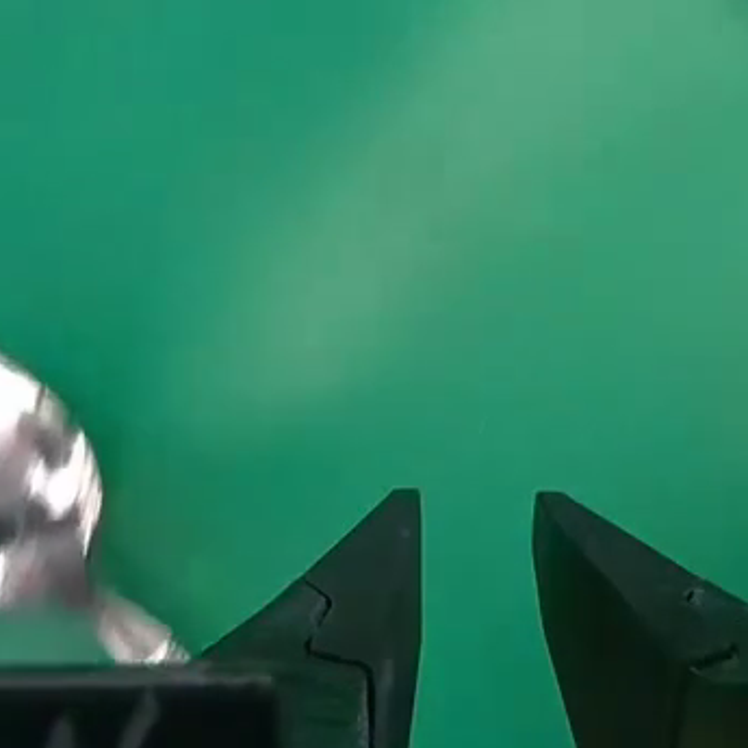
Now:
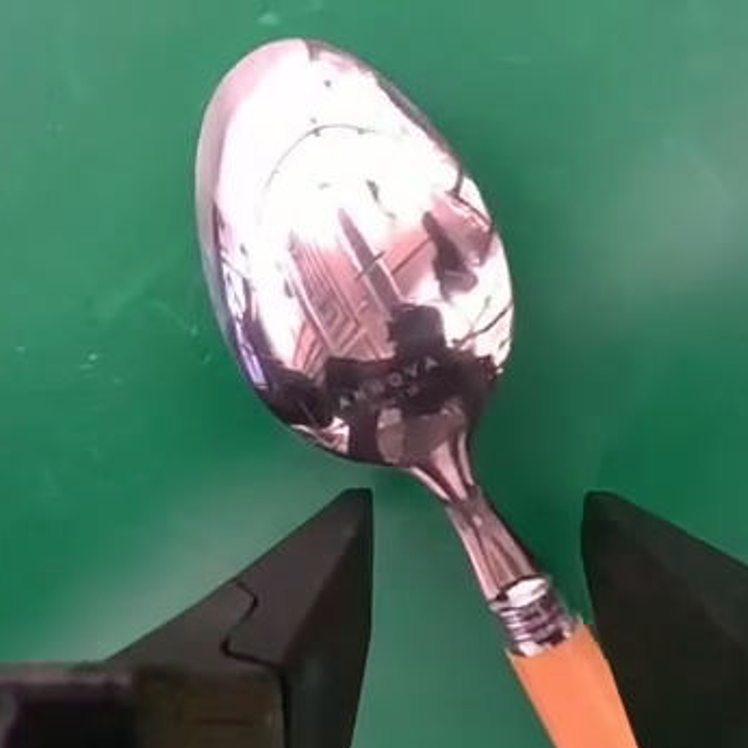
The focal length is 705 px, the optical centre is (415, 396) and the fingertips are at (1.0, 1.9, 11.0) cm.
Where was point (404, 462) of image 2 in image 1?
[45, 595]
